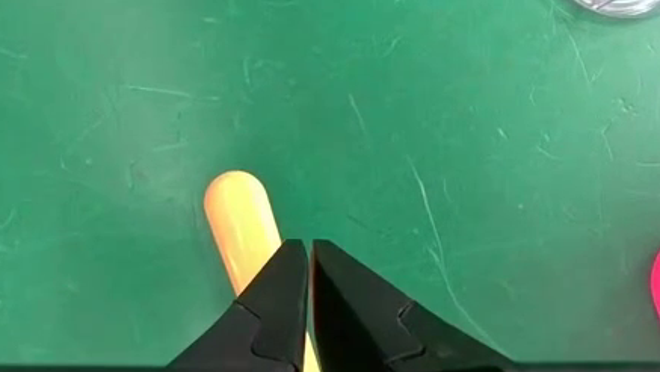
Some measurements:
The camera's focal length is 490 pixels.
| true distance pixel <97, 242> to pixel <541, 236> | 15.1 cm |
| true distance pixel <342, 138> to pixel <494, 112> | 5.3 cm |
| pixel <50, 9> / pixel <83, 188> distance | 6.2 cm |
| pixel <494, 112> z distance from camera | 17.4 cm |
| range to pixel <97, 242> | 15.5 cm |
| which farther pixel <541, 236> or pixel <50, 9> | pixel <541, 236> |
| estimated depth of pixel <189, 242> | 16.0 cm |
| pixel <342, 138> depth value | 16.7 cm |
